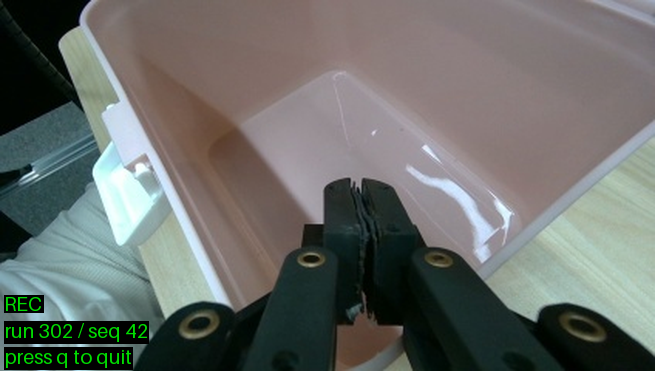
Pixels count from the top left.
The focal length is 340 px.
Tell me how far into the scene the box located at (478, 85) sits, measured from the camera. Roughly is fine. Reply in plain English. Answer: I'd estimate 19 centimetres.
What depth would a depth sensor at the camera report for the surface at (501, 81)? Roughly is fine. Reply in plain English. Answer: I'd estimate 18 centimetres.
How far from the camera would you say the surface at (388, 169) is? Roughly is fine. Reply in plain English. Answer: It's roughly 24 centimetres from the lens.
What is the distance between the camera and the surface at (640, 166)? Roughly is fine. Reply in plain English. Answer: Around 22 centimetres.
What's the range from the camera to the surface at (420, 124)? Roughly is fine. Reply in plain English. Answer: Estimated at 25 centimetres.
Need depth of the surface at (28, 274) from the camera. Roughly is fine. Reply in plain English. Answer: Somewhere near 28 centimetres.
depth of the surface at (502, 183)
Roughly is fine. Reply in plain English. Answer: That's 22 centimetres.
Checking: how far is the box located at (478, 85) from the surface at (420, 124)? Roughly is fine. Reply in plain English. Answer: About 6 centimetres apart.
